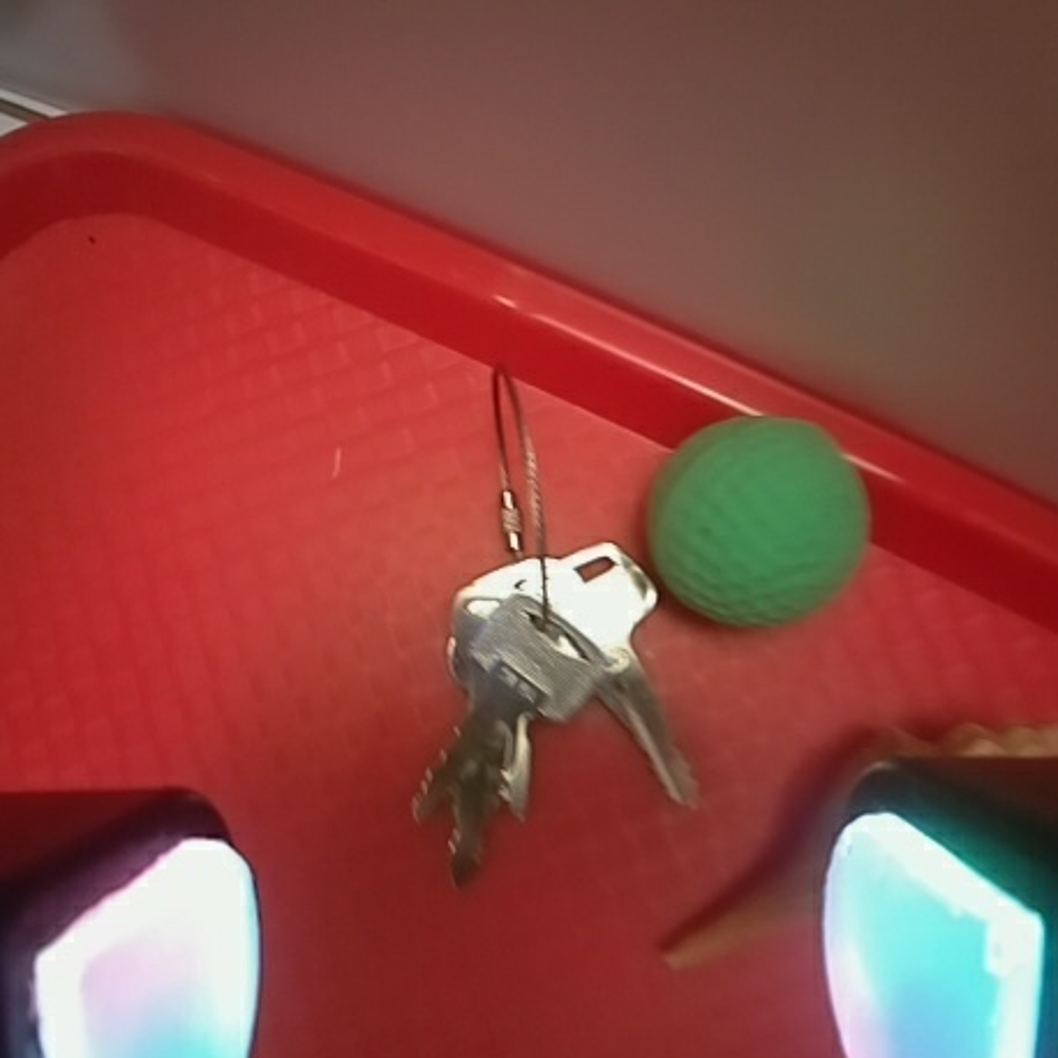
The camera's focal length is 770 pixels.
Question: Determine whether the ball is narrower than 5.4 centimeters. Reply YES or NO.
Answer: YES.

